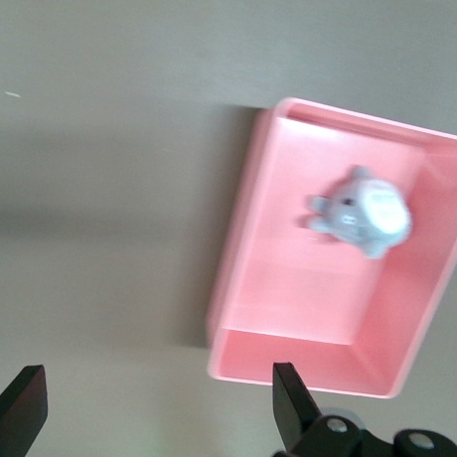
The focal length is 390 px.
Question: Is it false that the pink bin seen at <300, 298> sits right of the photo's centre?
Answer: no

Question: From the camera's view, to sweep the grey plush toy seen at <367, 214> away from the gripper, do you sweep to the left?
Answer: no

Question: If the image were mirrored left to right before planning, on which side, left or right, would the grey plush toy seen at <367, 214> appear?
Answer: left

